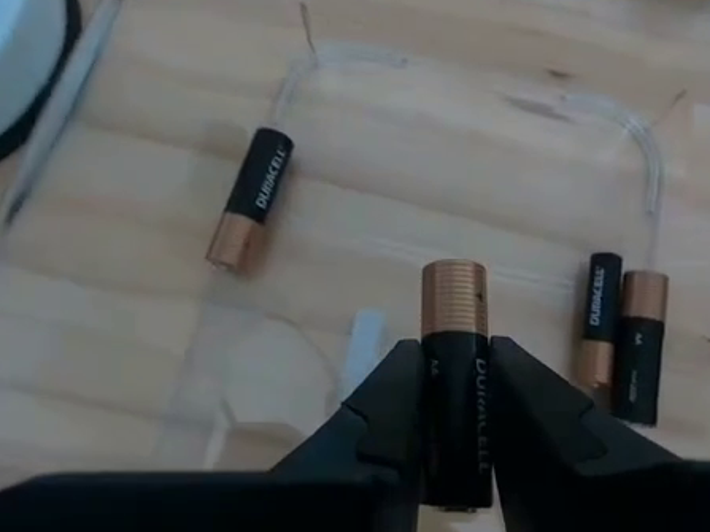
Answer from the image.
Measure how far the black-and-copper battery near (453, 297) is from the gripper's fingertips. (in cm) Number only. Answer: 1.4
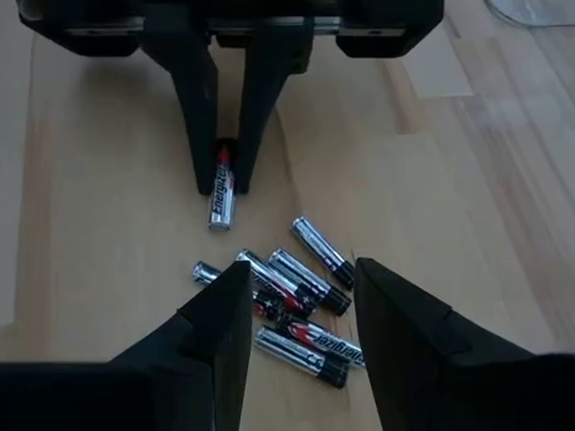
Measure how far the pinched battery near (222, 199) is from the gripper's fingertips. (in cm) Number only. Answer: 10.1
